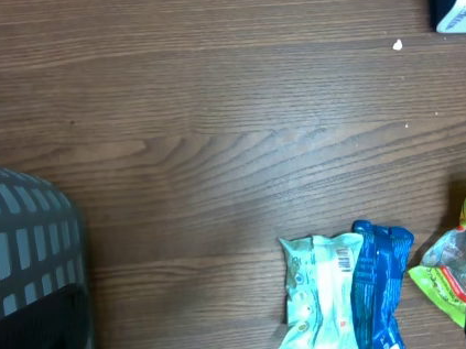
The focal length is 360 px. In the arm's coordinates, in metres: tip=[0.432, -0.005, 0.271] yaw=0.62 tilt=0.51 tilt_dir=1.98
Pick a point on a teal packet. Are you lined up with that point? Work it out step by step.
Teal packet: pixel (321, 258)
Spot straight below the gripper: (239, 220)
Offset right in the picture ~ 0.077 m
Offset up in the picture ~ -0.033 m
Picture right, in the arm's axes = (cos(yaw), sin(yaw)) = (cos(0.62), sin(0.62)) = (0.814, 0.581)
Picture up, in the arm's axes = (-sin(yaw), cos(yaw)) = (-0.581, 0.814)
Move = offset right * picture right + offset up * picture up = 0.077 * (0.814, 0.581) + (-0.033) * (-0.581, 0.814) = (0.082, 0.018) m
Target = tip + move = (0.432, -0.005) + (0.082, 0.018) = (0.514, 0.013) m
Distance to move = sqrt(0.082**2 + 0.018**2) = 0.084 m
Lined up (within 0.02 m)? 0.084 >= 0.02, so no
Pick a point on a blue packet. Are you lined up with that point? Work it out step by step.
Blue packet: pixel (377, 252)
Spot straight below the gripper: (239, 220)
Offset right in the picture ~ 0.137 m
Offset up in the picture ~ -0.029 m
Picture right, in the arm's axes = (cos(yaw), sin(yaw)) = (cos(0.62), sin(0.62)) = (0.814, 0.581)
Picture up, in the arm's axes = (-sin(yaw), cos(yaw)) = (-0.581, 0.814)
Move = offset right * picture right + offset up * picture up = 0.137 * (0.814, 0.581) + (-0.029) * (-0.581, 0.814) = (0.128, 0.056) m
Target = tip + move = (0.432, -0.005) + (0.128, 0.056) = (0.560, 0.051) m
Distance to move = sqrt(0.128**2 + 0.056**2) = 0.140 m
Lined up (within 0.02 m)? 0.140 >= 0.02, so no
